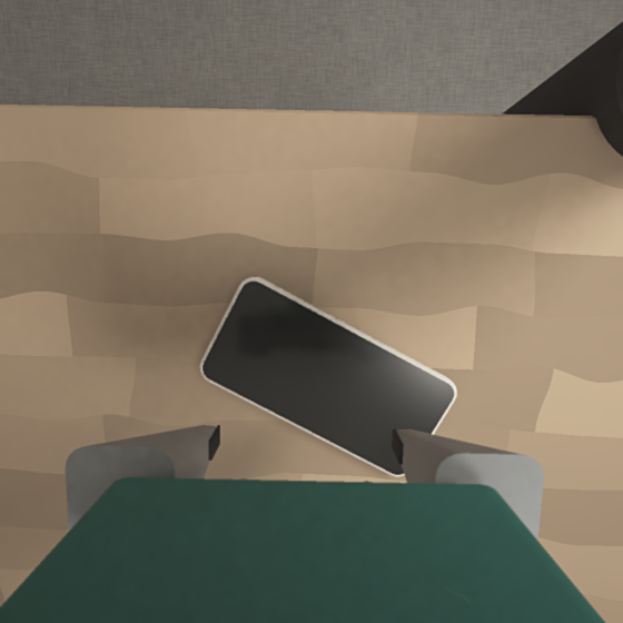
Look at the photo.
The spot at pixel (531, 158) is positioned to the gripper's right.
The remaining forward travel before the fingers are even with the phone is sixty-eight millimetres.
Your fingertips get to the spot at pixel (33, 261) if you move the hand one hundred sixty-five millimetres left, seventy-four millimetres up and seventy-eight millimetres forward.
